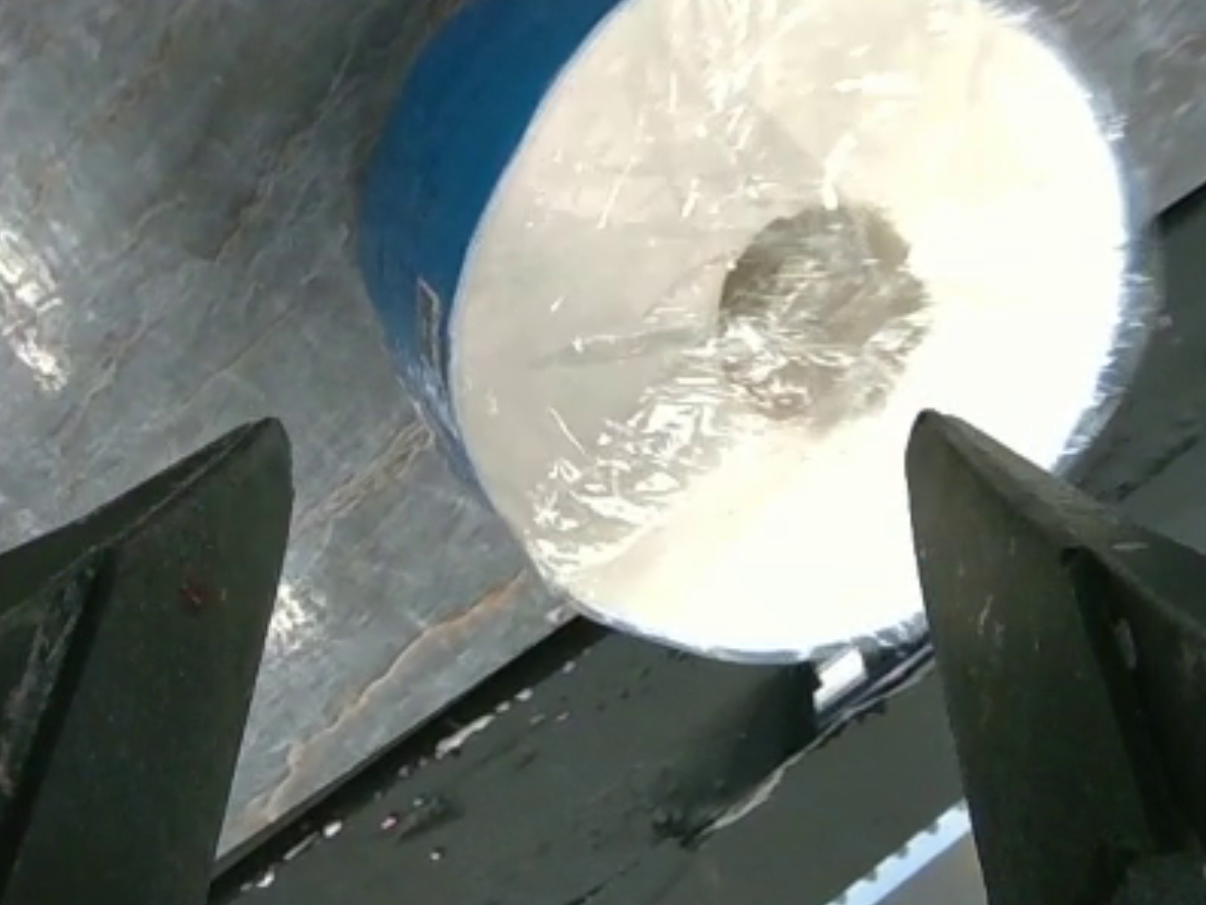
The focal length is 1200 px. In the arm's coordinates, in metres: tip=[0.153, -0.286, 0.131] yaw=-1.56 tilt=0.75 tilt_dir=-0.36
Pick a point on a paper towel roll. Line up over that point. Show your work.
Paper towel roll: at (814, 202)
Where the gripper would land: (560, 411)
Offset right in the picture ≈ 0.038 m
Offset up in the picture ≈ 0.028 m
Picture right, in the arm's axes = (cos(yaw), sin(yaw)) = (cos(-1.56), sin(-1.56)) = (0.011, -1.000)
Picture up, in the arm's axes = (-sin(yaw), cos(yaw)) = (1.000, 0.011)
Move = offset right × picture right + offset up × picture up = 0.038 × (0.011, -1.000) + 0.028 × (1.000, 0.011) = (0.028, -0.038) m
New position = tip + move = (0.153, -0.286) + (0.028, -0.038) = (0.181, -0.324) m
Length of the move = √(0.028² + (-0.038)²) = 0.047 m
Lined up already (within 0.02 m)? 0.047 ≥ 0.02, so no
